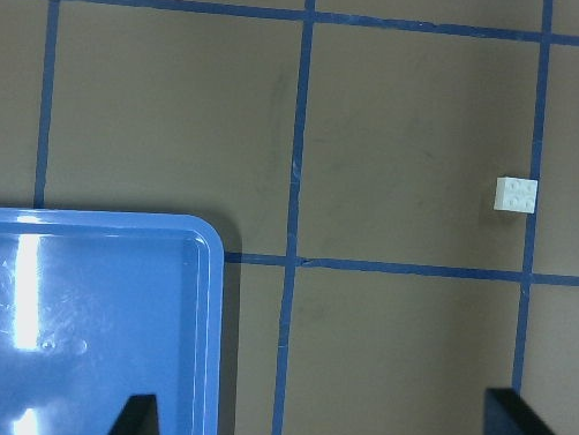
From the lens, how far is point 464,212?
1.755 feet

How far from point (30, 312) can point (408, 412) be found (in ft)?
1.253

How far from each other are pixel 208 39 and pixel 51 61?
15.0cm

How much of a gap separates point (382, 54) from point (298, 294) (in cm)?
24.8

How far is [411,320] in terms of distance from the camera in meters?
0.536

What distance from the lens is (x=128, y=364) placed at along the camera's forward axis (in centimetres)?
51.7

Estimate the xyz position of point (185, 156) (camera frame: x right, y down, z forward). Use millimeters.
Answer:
(-101, -59, 514)

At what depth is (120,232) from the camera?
1.651ft

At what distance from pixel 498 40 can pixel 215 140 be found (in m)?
0.295

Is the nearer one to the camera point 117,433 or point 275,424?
point 117,433

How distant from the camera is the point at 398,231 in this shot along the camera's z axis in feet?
1.743

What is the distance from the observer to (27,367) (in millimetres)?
510

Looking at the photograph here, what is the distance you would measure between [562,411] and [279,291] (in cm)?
31.2

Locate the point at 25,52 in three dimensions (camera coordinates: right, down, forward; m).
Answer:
(-0.249, -0.156, 0.500)

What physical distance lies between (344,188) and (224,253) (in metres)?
0.133

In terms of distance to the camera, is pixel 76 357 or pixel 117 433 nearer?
pixel 117 433

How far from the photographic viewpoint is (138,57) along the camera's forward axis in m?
0.507

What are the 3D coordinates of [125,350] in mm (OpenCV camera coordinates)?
(-158, 128, 516)

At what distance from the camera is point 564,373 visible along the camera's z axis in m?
0.549

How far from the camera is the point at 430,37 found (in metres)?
0.525

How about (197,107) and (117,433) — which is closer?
(117,433)
